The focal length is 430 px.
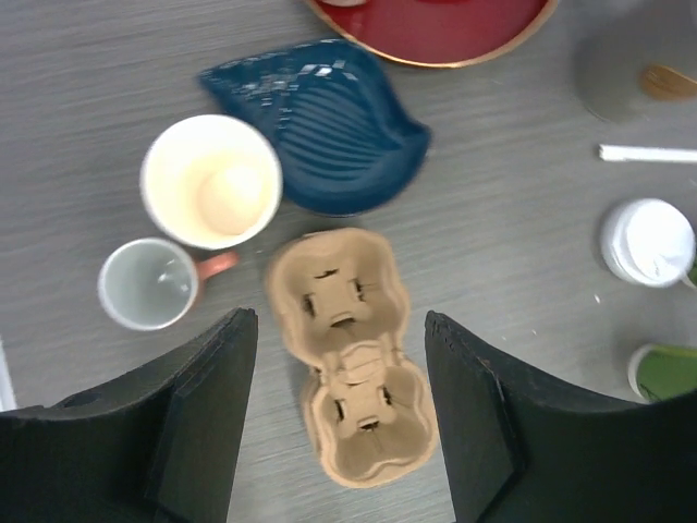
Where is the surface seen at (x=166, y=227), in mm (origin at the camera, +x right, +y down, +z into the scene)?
(-122, -24, 284)

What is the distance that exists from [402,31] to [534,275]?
0.284 metres

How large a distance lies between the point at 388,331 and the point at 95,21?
15.38 inches

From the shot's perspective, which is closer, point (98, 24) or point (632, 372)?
point (98, 24)

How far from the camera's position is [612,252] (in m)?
0.439

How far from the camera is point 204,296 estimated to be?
0.406 meters

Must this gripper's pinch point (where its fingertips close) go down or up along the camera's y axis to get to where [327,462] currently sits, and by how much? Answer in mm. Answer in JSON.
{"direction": "down", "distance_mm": 144}

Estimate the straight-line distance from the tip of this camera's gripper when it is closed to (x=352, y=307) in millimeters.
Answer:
230

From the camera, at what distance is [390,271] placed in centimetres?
34.6

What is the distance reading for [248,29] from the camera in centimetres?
41.0

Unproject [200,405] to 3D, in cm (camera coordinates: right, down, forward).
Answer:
(-3.2, 3.0, 9.1)

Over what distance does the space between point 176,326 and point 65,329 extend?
99 mm

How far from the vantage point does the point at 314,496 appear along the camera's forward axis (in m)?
0.421

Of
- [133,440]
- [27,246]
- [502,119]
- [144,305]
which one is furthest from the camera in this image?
[502,119]

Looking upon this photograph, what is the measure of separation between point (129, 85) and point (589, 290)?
0.509 metres

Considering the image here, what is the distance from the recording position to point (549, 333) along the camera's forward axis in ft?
1.484

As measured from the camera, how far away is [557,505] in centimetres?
6.3

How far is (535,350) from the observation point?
45.0 cm

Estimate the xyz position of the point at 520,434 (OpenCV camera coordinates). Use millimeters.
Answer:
(28, 28, 69)

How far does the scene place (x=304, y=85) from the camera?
0.400m

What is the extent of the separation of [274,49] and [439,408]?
393mm

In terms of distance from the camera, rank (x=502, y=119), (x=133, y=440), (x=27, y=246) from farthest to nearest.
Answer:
1. (x=502, y=119)
2. (x=27, y=246)
3. (x=133, y=440)

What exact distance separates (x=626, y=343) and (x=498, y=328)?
151 mm

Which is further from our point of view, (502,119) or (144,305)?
(502,119)

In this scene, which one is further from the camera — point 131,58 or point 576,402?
point 131,58

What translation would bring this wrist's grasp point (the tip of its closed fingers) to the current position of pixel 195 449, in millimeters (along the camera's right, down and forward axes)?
(-28, 20, -62)

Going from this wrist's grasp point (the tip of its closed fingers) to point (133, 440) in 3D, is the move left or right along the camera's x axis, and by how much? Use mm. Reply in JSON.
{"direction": "left", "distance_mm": 28}
